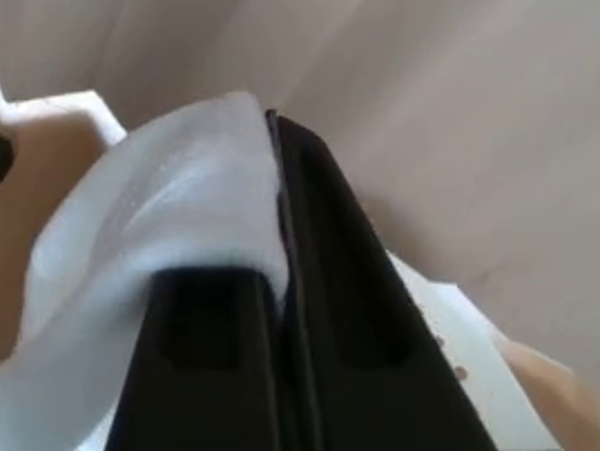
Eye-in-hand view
(1) At what distance from the camera does point [14, 271] appear (centimeters)?
Solution: The picture puts point [14, 271] at a depth of 85 cm.
(2) How far apart are point [433, 264] and point [369, 1] in real space, point to point (centimeters)?
Solution: Point [433, 264] and point [369, 1] sit about 43 cm from each other.
(3) Could you tell me how far apart point [449, 190] and point [14, 271] really are (centimeters)?
Solution: The real-world distance between point [449, 190] and point [14, 271] is approximately 53 cm.
(4) Point [449, 190] and point [364, 27]: which of them is farther from the lens?
Solution: For point [449, 190] versus point [364, 27], the deeper object is point [449, 190].
